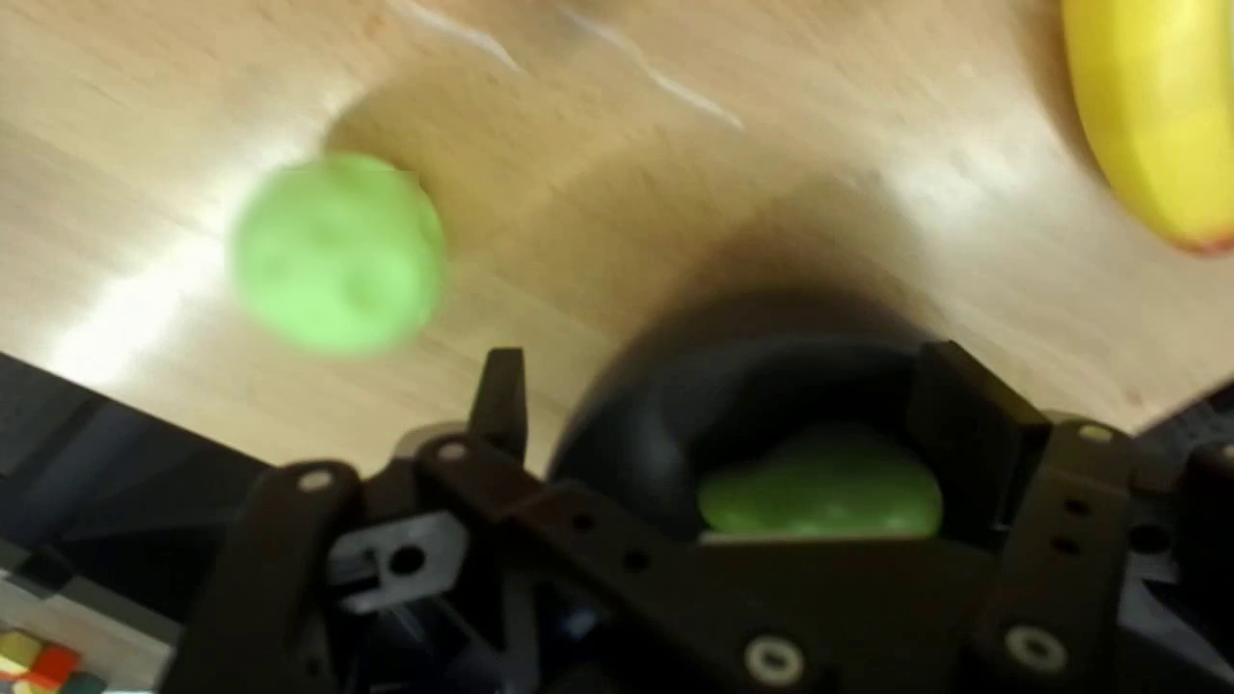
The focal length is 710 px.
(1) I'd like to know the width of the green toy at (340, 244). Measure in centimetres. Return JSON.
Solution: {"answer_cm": 6.2}
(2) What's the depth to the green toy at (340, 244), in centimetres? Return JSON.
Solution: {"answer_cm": 20.3}
